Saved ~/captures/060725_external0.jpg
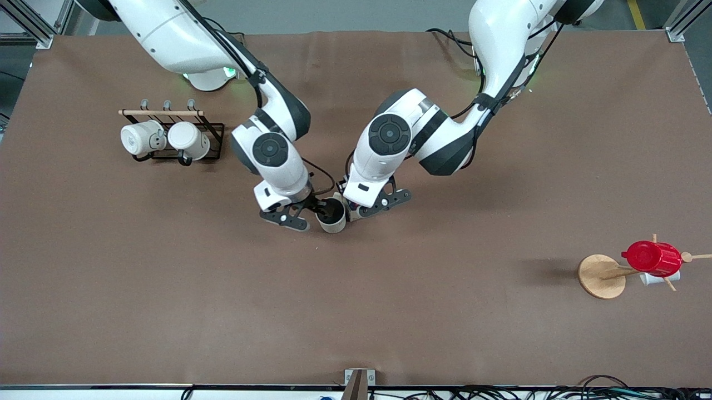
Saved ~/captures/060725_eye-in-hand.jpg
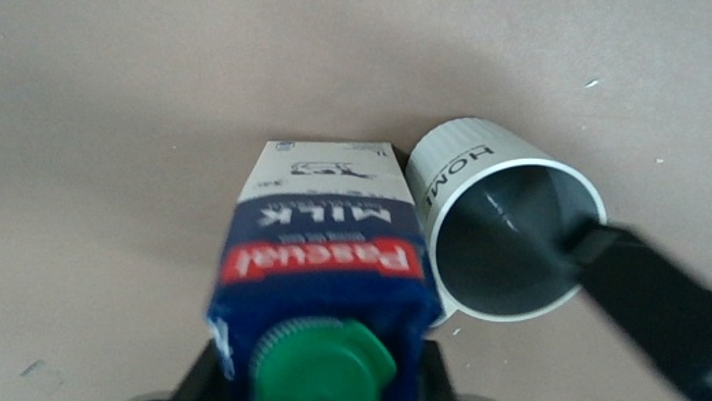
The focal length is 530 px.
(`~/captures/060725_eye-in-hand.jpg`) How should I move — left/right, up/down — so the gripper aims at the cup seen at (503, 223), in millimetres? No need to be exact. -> 87 millimetres right and 33 millimetres up in the gripper's frame.
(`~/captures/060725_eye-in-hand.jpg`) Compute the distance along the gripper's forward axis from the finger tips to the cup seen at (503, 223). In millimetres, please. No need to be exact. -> 116 millimetres more.
